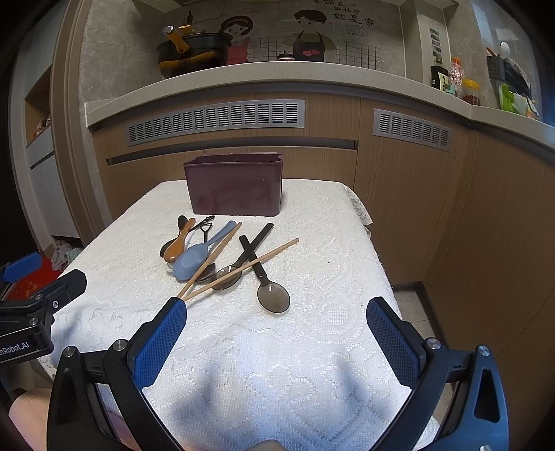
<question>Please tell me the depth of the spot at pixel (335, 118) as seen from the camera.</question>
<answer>roughly 495 mm</answer>
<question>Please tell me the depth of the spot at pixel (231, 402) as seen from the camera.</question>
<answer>roughly 134 mm</answer>
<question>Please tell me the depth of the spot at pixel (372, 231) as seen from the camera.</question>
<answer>roughly 666 mm</answer>
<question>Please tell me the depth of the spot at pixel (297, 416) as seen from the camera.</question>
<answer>roughly 124 mm</answer>
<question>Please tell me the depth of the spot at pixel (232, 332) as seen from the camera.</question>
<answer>roughly 197 mm</answer>
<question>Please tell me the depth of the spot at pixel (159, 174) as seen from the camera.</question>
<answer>roughly 619 mm</answer>
